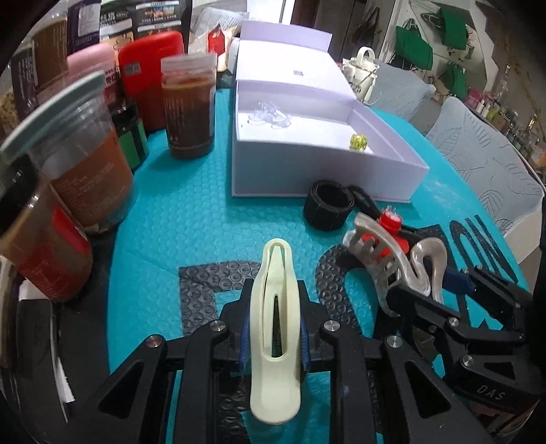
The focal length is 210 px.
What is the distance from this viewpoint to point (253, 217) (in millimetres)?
179

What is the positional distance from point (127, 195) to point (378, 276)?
8.75 inches

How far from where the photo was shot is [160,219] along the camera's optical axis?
0.541 feet

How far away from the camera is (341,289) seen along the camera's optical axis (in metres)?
0.150

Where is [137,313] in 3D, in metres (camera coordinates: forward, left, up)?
(0.115, 0.093, -0.057)

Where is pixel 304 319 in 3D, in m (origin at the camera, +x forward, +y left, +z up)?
(0.084, -0.014, -0.038)

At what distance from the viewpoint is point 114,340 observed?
0.099m

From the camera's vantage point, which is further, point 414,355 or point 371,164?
point 371,164

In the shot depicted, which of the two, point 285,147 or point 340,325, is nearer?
point 340,325

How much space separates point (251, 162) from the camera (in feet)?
0.540

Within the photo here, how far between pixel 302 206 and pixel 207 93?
0.149m

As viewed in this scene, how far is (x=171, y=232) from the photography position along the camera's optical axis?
0.519 feet

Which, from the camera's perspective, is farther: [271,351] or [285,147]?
[285,147]

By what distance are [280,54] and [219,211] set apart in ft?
1.268

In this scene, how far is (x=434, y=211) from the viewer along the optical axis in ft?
0.769

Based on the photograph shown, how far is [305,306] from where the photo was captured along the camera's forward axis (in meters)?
0.093

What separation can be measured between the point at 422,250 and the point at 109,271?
24.8cm

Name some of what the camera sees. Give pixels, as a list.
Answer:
- cream clip (276, 328)
